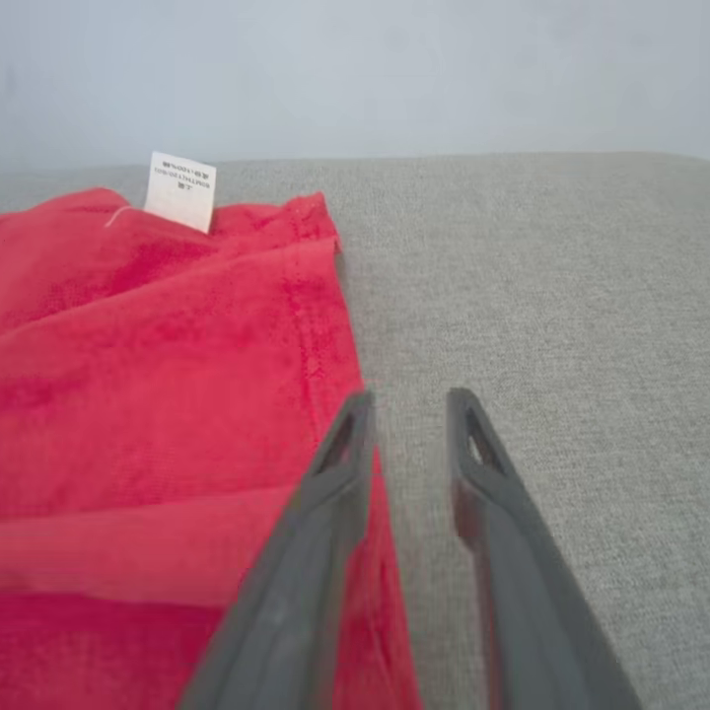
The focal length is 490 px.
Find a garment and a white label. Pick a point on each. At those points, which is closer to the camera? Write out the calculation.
Garment: pixel (78, 376), depth ~ 15.1 cm
White label: pixel (178, 185), depth ~ 20.1 cm
Comparison: 15.1 < 20.1
Closer: garment
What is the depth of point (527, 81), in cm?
35.8
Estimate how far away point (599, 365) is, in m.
0.179
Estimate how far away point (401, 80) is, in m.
0.359
